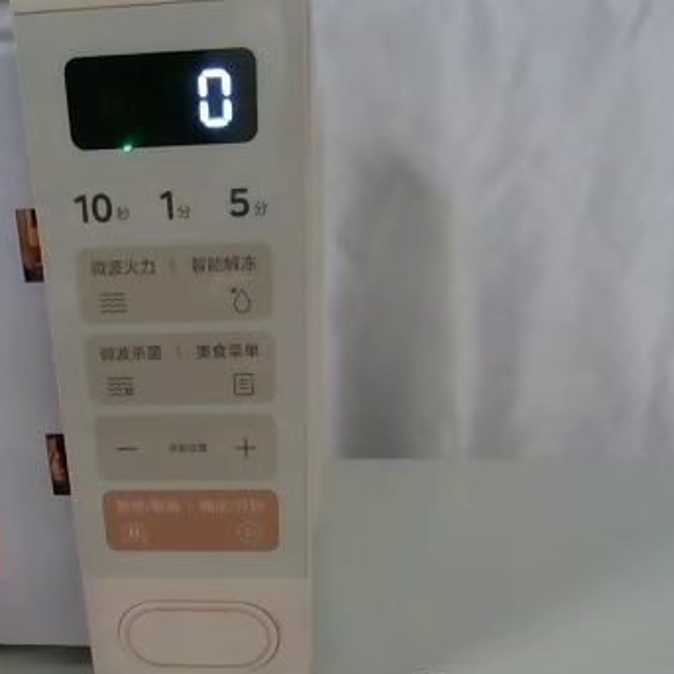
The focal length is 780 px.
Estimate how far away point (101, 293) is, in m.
0.23
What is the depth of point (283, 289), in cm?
22.8
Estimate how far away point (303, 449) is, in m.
0.25
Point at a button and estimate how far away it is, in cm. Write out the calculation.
Position in the image: (199, 635)
Opposite edges: (120, 634), (278, 634)
Span in the image = 278 − 120 = 158 px
Actual span ≈ 5.7 cm
Depth = focal length × actual span / span in the image = 780 × 5.7 / 158 = 28.1 cm
